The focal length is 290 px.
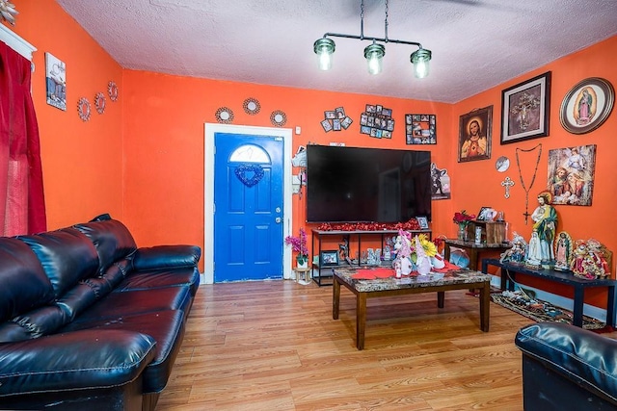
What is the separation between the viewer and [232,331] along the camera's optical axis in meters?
2.48

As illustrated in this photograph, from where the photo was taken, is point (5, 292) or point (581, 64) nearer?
point (5, 292)

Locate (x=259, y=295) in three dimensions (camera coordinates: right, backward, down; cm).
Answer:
(-58, -338, 107)

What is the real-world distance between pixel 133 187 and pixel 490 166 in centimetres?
476

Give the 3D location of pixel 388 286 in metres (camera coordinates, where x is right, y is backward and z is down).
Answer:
(0.62, -2.22, 0.63)

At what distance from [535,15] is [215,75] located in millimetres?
3342

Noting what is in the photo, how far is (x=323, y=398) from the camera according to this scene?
5.48 feet

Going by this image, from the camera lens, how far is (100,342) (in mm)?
1048

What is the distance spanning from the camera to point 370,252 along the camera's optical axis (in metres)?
4.14

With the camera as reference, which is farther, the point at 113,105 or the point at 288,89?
the point at 288,89

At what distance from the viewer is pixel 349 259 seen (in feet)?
13.4

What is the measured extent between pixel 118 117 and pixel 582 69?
5.10 metres

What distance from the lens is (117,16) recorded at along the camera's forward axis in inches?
97.8

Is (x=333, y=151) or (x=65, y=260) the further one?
(x=333, y=151)

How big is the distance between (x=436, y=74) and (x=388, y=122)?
977 mm

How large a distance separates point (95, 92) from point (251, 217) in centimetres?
215

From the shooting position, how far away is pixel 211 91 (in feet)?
12.4

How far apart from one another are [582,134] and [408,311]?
252 cm

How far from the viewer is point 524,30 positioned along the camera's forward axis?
2.60 meters

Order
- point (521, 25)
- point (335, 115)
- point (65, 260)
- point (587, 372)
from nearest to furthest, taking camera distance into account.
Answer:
1. point (587, 372)
2. point (65, 260)
3. point (521, 25)
4. point (335, 115)

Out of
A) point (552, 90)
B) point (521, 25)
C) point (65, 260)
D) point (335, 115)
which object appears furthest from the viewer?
point (335, 115)

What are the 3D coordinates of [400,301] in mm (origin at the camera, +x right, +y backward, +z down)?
(1032, -3207, 1081)

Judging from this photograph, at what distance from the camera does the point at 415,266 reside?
8.55 ft
